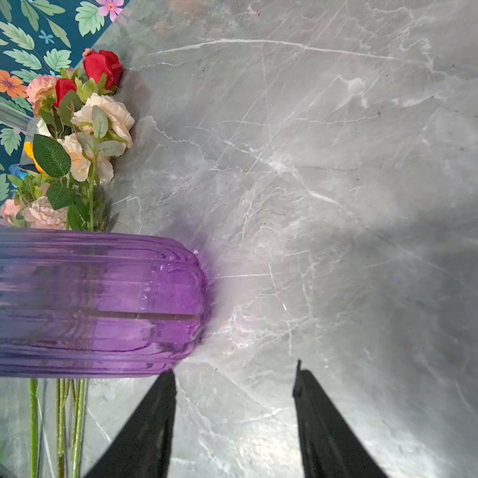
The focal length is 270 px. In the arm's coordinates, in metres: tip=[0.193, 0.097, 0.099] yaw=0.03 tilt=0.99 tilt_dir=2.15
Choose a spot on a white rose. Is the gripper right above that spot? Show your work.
White rose: at (115, 110)
Going straight down, the gripper lands at: (323, 360)
Offset right in the image ≈ -0.211 m
Offset up in the image ≈ 0.257 m
Image right, in the arm's axes = (cos(yaw), sin(yaw)) = (cos(0.03), sin(0.03)) = (1.000, 0.030)
Image up, in the arm's axes = (-sin(yaw), cos(yaw)) = (-0.030, 1.000)
Move = offset right · image right + offset up · image up = -0.211 · (1.000, 0.030) + 0.257 · (-0.030, 1.000) = (-0.219, 0.251) m
New position = tip + move = (0.193, 0.097) + (-0.219, 0.251) = (-0.026, 0.348) m
Distance to move = √((-0.219)² + 0.251²) = 0.333 m
Lined up (within 0.02 m)? 0.333 ≥ 0.02, so no
